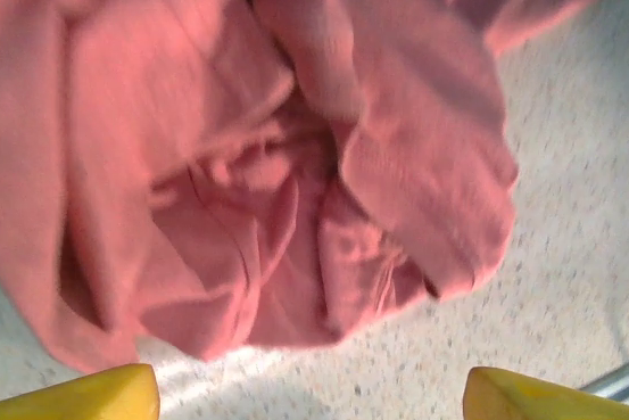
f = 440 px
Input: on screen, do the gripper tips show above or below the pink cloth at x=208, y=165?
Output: Below.
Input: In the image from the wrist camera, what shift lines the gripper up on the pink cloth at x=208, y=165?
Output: Left: 4.4cm, up: 1.1cm.
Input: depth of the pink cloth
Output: 18.8cm.
